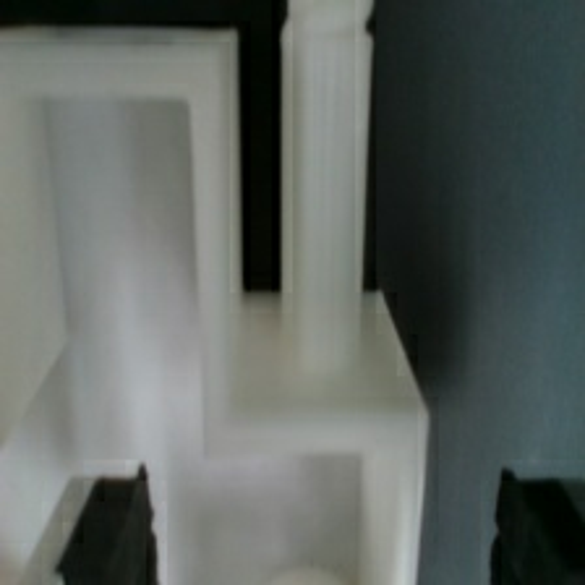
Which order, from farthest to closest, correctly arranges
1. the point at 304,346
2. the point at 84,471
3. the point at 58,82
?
the point at 84,471
the point at 304,346
the point at 58,82

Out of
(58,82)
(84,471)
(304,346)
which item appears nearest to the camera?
(58,82)

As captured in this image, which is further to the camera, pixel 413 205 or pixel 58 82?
pixel 413 205

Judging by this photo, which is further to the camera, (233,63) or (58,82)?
(233,63)

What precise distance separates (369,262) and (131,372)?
53 mm

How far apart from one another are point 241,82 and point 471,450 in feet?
0.24

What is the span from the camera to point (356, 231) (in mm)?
70

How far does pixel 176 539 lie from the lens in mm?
99

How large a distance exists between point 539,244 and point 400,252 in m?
0.03

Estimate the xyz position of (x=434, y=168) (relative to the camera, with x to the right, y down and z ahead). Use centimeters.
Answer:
(2.9, -1.4, 8.7)

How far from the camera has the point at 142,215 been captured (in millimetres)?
83

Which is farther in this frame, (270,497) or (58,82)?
(270,497)

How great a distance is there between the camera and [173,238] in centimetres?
8.4

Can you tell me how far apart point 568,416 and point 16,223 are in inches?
4.75

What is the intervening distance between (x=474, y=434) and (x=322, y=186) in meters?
0.06

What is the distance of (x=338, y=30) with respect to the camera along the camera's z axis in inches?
2.43

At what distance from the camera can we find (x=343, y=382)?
0.228ft

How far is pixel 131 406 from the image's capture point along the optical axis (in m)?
0.09

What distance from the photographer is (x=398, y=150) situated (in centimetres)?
8.6

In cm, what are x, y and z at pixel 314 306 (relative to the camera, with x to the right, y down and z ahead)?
(0.3, 0.2, 7.2)

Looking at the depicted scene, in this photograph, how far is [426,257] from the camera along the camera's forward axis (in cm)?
9.1

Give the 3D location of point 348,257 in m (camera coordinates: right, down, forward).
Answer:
(0.009, -0.003, 0.071)
